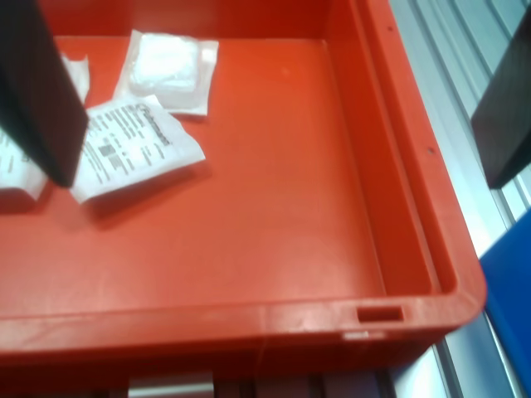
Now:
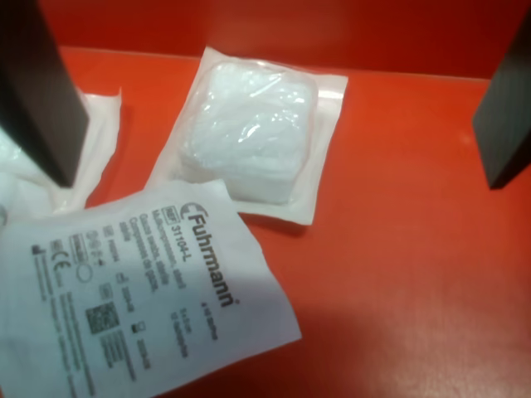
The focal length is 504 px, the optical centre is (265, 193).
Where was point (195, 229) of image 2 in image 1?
[144, 114]
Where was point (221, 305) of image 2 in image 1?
[164, 145]
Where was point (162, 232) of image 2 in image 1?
[128, 116]
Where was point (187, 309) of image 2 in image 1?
[148, 146]
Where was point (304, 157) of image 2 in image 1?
[198, 80]
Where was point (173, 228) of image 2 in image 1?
[133, 114]
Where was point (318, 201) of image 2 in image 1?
[208, 106]
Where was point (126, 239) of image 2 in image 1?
[110, 120]
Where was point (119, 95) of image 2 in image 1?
[85, 59]
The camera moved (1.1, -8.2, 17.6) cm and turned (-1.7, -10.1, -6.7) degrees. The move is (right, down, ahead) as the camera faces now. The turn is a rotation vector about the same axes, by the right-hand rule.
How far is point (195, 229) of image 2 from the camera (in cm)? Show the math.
Match in image 1: (144, 114)
Lens distortion: small
Without the rotation = (144, 114) rotated by (1.7, 10.1, 6.7) degrees = (245, 93)
Shift in y = 93 - 229 = -136 px
Pixels from centre = 93 - 193 = -100 px
Depth = (focal length * move down - pixels from centre * move ahead) / shift = (504 * (-8.2) - (-100) * 17.6) / (-136) = (-4132.8 - (-1760)) / (-136) = -2372.8 / (-136) = 17.4 cm
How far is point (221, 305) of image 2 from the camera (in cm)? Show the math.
Match in image 1: (164, 145)
Lens distortion: small
Without the rotation = (164, 145) rotated by (1.7, 10.1, 6.7) degrees = (261, 125)
Shift in y = 125 - 305 = -180 px
Pixels from centre = 125 - 193 = -68 px
Depth = (focal length * move down - pixels from centre * move ahead) / shift = (504 * (-8.2) - (-68) * 17.6) / (-180) = (-4132.8 - (-1196.8)) / (-180) = -2936 / (-180) = 16.3 cm
